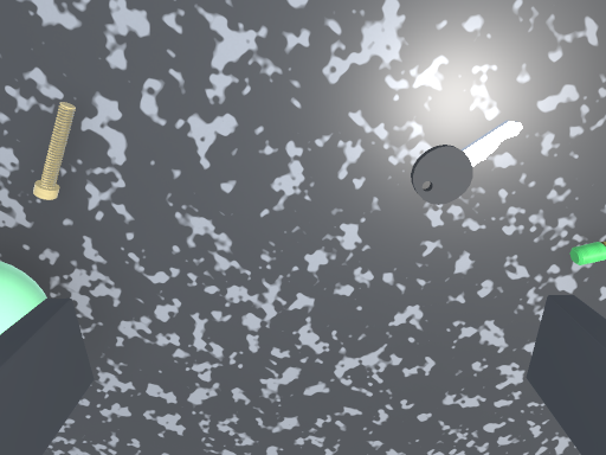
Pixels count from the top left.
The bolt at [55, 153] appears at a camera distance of 137 mm.
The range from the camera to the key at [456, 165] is 144 mm.
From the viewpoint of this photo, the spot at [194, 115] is 138 mm away.
